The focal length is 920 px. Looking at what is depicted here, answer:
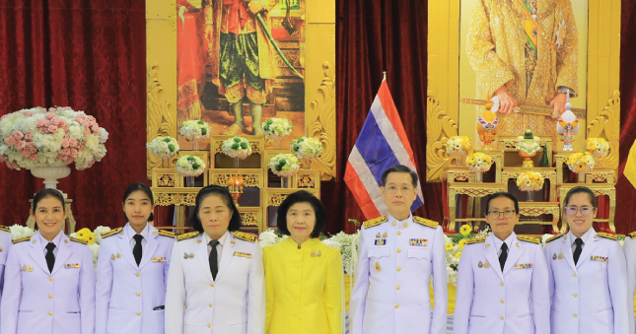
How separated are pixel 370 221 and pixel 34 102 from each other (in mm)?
6176

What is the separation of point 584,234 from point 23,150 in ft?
15.5

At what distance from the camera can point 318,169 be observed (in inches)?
314

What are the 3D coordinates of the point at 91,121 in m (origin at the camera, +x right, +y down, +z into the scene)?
(-1.79, -0.36, 7.41)

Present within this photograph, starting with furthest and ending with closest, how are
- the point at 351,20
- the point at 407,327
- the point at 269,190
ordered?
the point at 351,20 → the point at 269,190 → the point at 407,327

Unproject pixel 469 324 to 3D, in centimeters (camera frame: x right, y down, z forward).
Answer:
(64, 67, 385)

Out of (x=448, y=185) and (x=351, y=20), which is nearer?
(x=448, y=185)

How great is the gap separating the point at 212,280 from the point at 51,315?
70 centimetres

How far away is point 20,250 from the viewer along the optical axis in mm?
3909

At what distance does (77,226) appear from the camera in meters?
9.48

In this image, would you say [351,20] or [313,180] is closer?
[313,180]

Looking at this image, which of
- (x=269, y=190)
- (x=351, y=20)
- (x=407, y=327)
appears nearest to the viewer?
(x=407, y=327)

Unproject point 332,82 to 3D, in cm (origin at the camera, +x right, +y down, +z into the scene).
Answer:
(13, -75, 820)

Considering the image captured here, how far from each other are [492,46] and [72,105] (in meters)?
4.23

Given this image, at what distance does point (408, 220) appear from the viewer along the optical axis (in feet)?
12.9

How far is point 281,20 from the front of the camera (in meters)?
8.23

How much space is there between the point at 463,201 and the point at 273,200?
158 centimetres

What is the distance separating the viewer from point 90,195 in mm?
9428

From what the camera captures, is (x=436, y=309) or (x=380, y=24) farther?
(x=380, y=24)

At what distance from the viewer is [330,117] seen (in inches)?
321

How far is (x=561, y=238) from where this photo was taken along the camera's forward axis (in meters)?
3.88

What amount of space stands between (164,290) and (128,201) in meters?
0.40

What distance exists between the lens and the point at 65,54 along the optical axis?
9.39 metres
